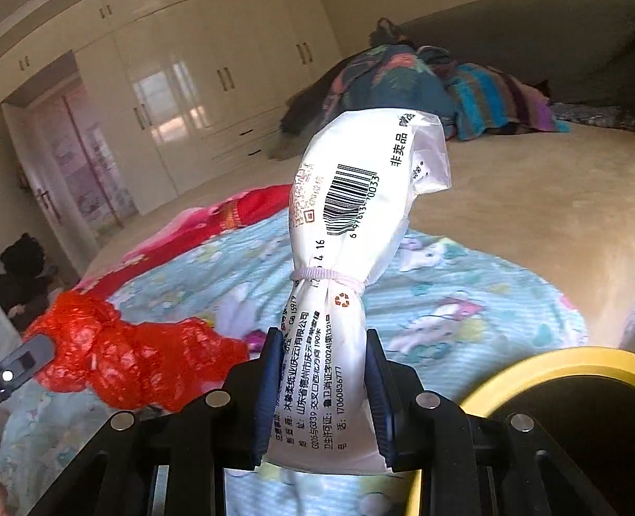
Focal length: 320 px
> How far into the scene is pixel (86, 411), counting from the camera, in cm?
37.4 cm.
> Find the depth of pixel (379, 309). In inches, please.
15.0 in.
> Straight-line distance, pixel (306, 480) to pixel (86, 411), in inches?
15.8 in.
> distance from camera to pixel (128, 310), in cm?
60.2 cm.
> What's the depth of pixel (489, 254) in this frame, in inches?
16.8 in.
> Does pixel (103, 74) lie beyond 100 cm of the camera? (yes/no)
Yes.
